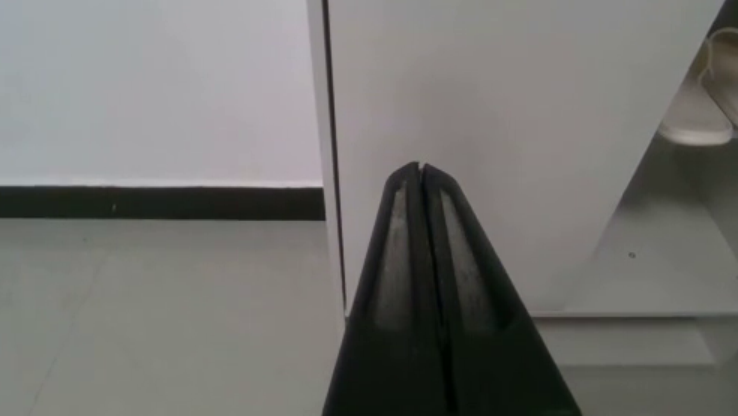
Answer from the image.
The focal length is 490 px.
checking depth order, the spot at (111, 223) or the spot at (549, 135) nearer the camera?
the spot at (549, 135)
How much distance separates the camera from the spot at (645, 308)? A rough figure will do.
56 centimeters
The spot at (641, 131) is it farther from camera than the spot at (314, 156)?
no
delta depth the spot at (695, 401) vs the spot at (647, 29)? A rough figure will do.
33 centimeters
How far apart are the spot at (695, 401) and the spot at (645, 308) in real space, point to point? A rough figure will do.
19 centimeters
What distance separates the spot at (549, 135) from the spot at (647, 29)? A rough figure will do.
9 centimeters
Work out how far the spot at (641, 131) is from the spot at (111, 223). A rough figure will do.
80 centimeters
